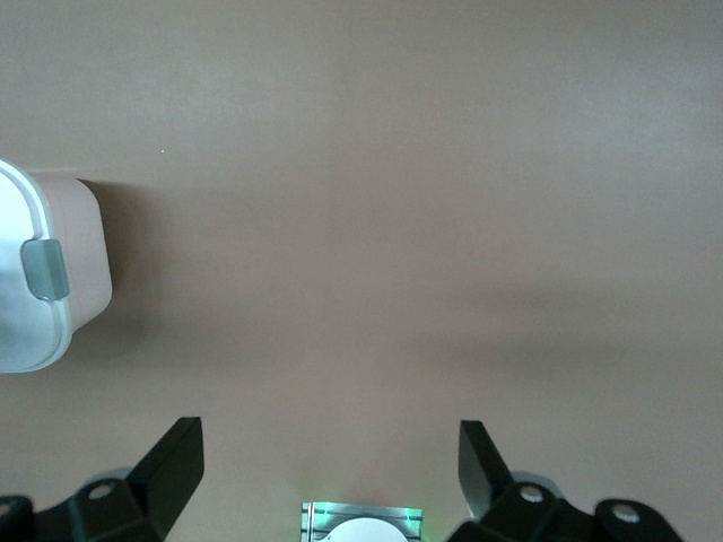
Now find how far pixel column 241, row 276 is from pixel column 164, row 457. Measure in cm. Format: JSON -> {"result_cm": 50}
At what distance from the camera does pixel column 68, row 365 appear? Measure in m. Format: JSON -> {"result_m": 0.64}
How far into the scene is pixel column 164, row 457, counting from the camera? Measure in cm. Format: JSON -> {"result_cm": 12}
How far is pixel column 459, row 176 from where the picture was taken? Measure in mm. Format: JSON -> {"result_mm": 576}
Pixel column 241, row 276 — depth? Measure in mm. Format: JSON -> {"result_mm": 610}
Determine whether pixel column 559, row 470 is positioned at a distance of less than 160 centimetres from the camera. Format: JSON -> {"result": true}
